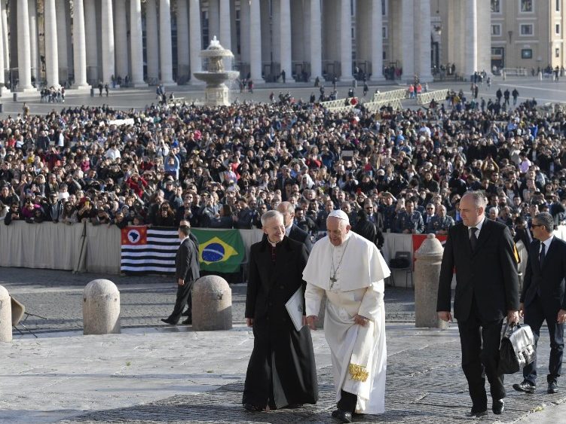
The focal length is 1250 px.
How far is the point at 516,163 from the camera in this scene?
31.1 m

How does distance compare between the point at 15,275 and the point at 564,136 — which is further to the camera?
the point at 564,136

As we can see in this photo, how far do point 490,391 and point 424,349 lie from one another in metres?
3.58

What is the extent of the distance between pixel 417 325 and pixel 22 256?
461 inches

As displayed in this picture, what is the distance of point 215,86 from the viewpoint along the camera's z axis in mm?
67740

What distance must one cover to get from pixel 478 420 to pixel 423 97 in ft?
193

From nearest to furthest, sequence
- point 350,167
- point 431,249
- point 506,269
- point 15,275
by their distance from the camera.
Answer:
point 506,269, point 431,249, point 15,275, point 350,167

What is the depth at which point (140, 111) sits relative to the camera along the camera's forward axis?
6417 cm

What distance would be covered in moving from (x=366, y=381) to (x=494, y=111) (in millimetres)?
46392

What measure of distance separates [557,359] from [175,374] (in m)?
3.96

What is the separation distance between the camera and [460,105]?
58867 mm

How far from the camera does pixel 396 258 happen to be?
74.0ft

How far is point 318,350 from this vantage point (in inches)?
568

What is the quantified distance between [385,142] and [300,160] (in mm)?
4771

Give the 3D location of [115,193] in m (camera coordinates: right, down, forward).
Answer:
(-3.67, -0.41, 27.38)

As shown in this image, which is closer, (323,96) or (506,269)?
(506,269)

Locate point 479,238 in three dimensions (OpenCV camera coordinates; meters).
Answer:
(1.59, 0.21, 10.12)

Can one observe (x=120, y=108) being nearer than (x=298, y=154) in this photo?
No

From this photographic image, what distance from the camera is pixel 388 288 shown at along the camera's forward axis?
22505mm

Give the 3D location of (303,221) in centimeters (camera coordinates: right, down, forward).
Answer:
(37, 18, 2256)

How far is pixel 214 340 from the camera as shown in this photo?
15631 millimetres

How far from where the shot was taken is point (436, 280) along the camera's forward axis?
55.5ft

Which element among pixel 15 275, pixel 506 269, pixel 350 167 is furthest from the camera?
pixel 350 167
